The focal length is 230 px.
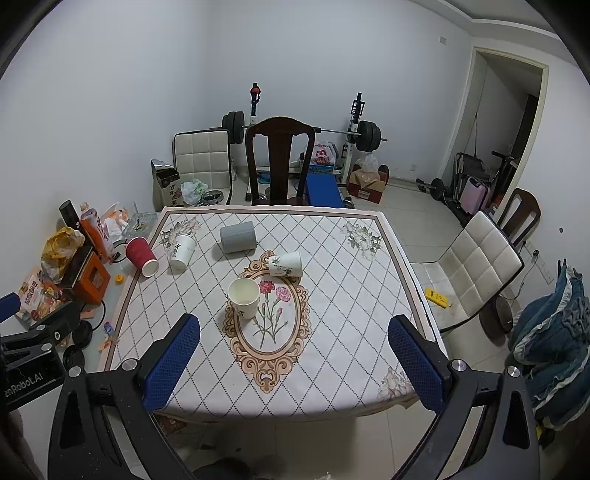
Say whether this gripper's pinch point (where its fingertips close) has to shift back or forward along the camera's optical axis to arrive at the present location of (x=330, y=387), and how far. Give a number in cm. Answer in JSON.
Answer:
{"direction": "forward", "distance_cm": 28.7}

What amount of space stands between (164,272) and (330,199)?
146.3cm

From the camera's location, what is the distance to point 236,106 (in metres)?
1.895

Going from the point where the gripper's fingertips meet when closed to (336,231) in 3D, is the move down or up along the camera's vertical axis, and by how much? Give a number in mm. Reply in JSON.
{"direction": "up", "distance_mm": 101}

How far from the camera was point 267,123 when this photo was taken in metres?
1.168

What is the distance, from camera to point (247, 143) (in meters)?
1.185

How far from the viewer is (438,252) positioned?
5.855ft

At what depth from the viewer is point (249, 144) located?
3.903 ft

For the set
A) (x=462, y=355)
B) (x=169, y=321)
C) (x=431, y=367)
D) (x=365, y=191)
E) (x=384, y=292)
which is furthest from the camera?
(x=365, y=191)

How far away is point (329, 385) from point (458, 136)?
3166 mm

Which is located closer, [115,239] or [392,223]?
[115,239]

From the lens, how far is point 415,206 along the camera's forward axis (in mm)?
2314

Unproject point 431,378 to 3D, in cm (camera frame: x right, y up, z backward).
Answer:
(5.6, -5.2, -6.9)

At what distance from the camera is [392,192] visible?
248.1cm

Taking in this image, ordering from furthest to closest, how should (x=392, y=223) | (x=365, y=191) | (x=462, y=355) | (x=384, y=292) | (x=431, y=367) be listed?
1. (x=365, y=191)
2. (x=392, y=223)
3. (x=462, y=355)
4. (x=384, y=292)
5. (x=431, y=367)

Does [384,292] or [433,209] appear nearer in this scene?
[384,292]

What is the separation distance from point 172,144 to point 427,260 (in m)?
2.168

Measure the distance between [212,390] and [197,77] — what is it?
215.1cm

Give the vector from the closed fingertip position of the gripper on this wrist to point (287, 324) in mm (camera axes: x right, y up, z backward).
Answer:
(-13, -138, -391)

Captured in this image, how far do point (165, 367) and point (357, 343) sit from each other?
19.50 inches

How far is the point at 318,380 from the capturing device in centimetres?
42.8

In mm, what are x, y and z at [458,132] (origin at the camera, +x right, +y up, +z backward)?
(2120, 1504, -2029)

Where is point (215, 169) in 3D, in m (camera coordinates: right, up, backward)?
(-0.514, 0.540, -1.390)

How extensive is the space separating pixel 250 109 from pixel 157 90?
1.210 m

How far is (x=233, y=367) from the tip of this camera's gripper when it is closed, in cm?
39.4

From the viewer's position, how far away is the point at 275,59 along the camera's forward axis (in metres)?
1.579

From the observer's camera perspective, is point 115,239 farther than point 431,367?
Yes
